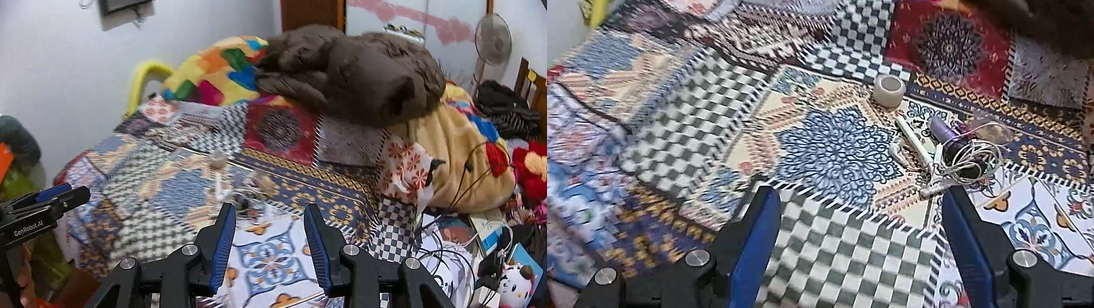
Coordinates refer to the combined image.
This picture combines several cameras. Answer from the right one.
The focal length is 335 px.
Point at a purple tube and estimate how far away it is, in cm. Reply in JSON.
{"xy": [945, 131], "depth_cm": 37.1}
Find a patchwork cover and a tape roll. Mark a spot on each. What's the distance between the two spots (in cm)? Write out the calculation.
Patchwork cover: pixel (687, 116), depth ≈ 35.8 cm
Tape roll: pixel (889, 89), depth ≈ 41.8 cm
Gap in the image plane ≈ 24.3 cm
Depth gap = 41.8 - 35.8 = 6.0 cm
Total distance = √(gap in the image plane² + depth gap²) = √(24.3² + 6.0²) = 25.0 cm
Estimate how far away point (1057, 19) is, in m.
0.44
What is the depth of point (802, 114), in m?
0.39
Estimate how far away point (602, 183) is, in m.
0.26
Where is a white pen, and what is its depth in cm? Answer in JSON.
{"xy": [916, 141], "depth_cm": 36.8}
